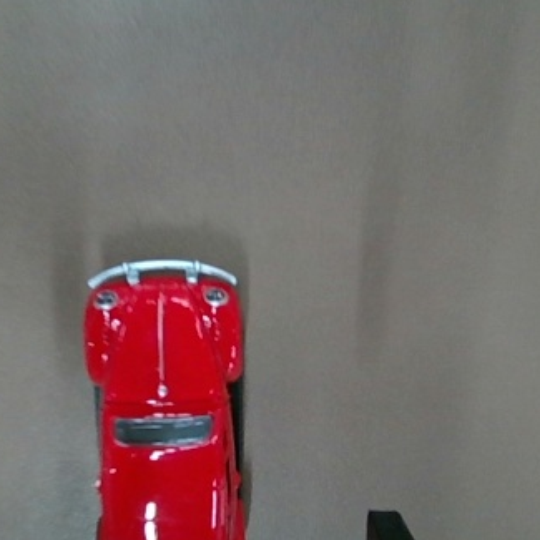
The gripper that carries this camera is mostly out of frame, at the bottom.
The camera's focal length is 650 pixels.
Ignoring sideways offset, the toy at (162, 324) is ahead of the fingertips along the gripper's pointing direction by 13 mm.
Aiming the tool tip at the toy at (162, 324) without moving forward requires 5 mm to the left and 50 mm up.
